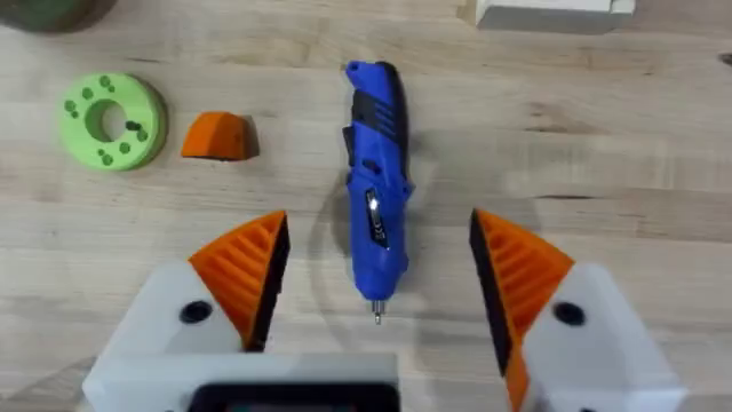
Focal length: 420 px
How far into the scene is the screwdriver at (375, 182), counting from the camera? roughly 345 mm
Could you estimate how far the spot at pixel (674, 216) is from the camera? roughly 381 mm
What depth would a depth sensor at the camera report for the spot at pixel (316, 242)? roughly 391 mm
